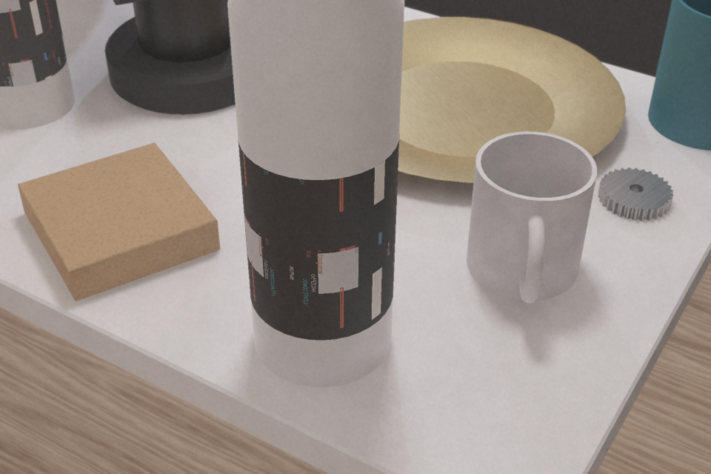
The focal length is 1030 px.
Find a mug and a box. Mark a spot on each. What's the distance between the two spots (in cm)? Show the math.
Mug: at (529, 218), depth ≈ 64.3 cm
Box: at (118, 219), depth ≈ 71.0 cm
Difference in the image plane ≈ 27.1 cm
Depth difference = 71.0 - 64.3 = 6.7 cm
Straight-line distance = √(difference in the image plane² + depth difference²) = √(27.1² + 6.7²) = 27.9 cm
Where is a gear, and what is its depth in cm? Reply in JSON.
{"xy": [635, 194], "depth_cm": 76.5}
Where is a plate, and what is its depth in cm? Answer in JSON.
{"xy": [496, 92], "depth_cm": 88.7}
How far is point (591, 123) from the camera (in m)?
0.834
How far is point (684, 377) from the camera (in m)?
1.723
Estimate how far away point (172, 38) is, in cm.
84.9
